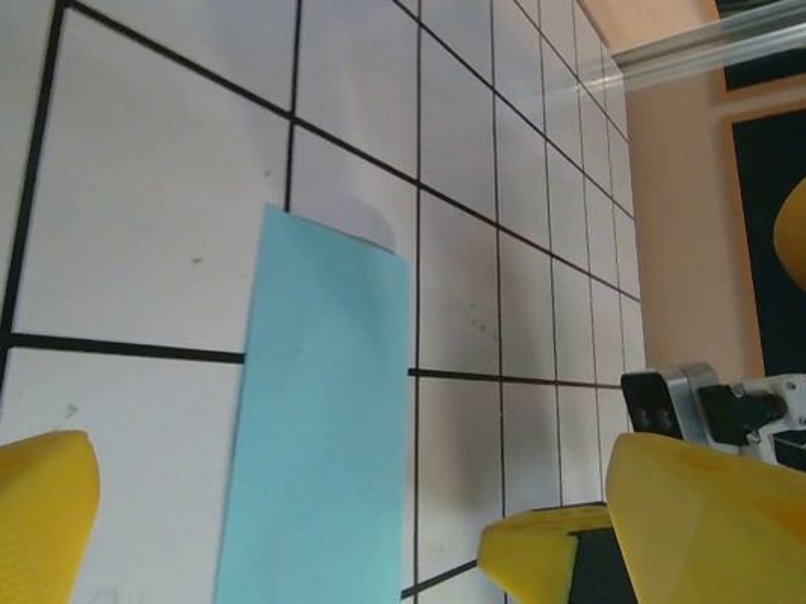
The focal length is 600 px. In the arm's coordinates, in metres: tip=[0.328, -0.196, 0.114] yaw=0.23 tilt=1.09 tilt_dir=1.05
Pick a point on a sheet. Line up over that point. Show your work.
Sheet: at (322, 423)
Going straight down, the gripper lands at: (33, 432)
Offset right in the image ≈ 0.117 m
Offset up in the image ≈ -0.002 m
Image right, in the arm's axes = (cos(yaw), sin(yaw)) = (cos(0.23), sin(0.23)) = (0.974, 0.228)
Image up, in the arm's axes = (-sin(yaw), cos(yaw)) = (-0.228, 0.974)
Move = offset right × image right + offset up × image up = 0.117 × (0.974, 0.228) + (-0.002) × (-0.228, 0.974) = (0.114, 0.025) m
Target = tip + move = (0.328, -0.196) + (0.114, 0.025) = (0.442, -0.171) m
Length of the move = √(0.114² + 0.025²) = 0.117 m
Lined up before the move (within 0.02 m)? 0.117 ≥ 0.02, so no
